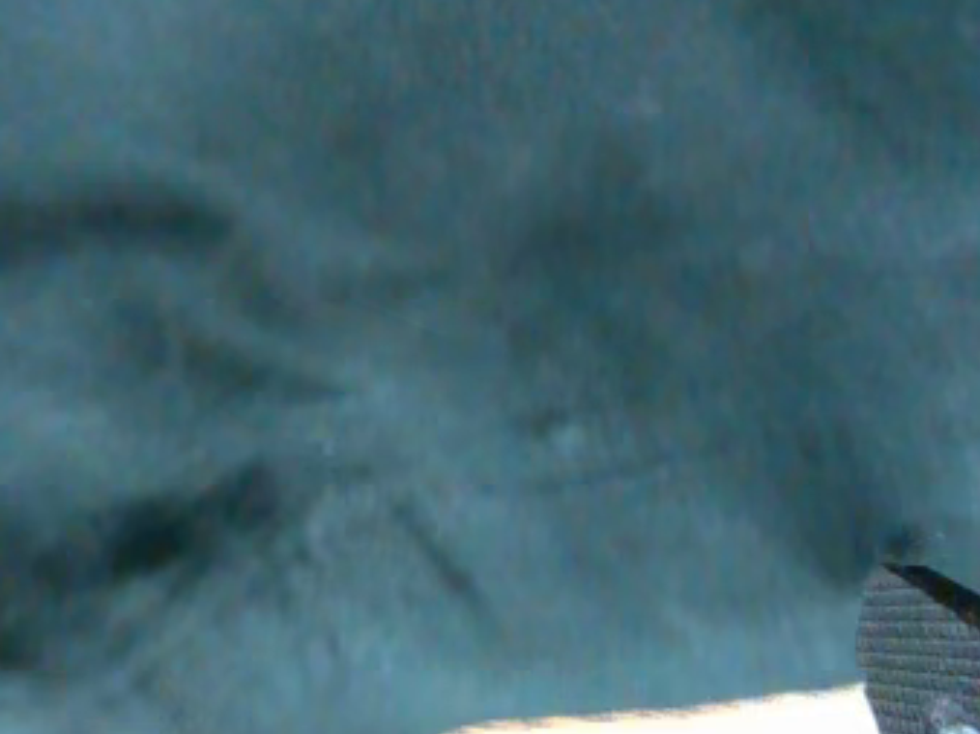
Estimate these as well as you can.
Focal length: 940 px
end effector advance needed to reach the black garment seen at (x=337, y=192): 2 cm
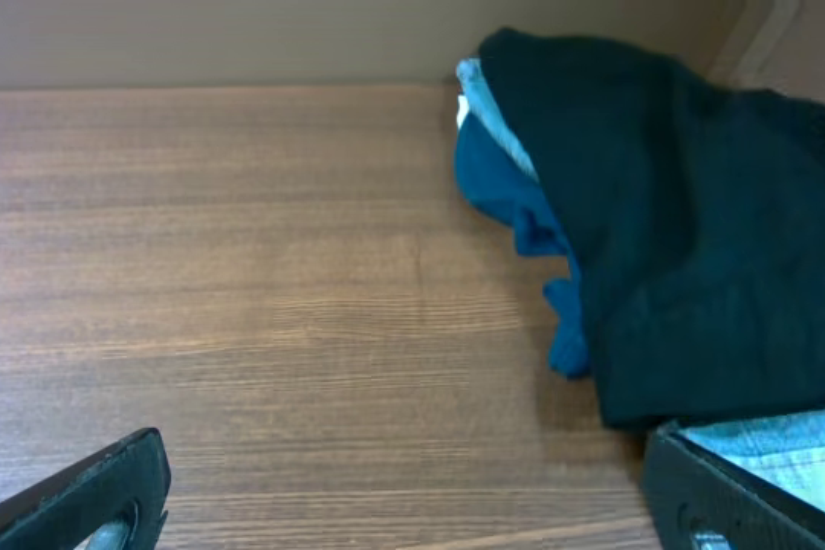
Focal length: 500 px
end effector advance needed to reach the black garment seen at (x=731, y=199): 18 cm
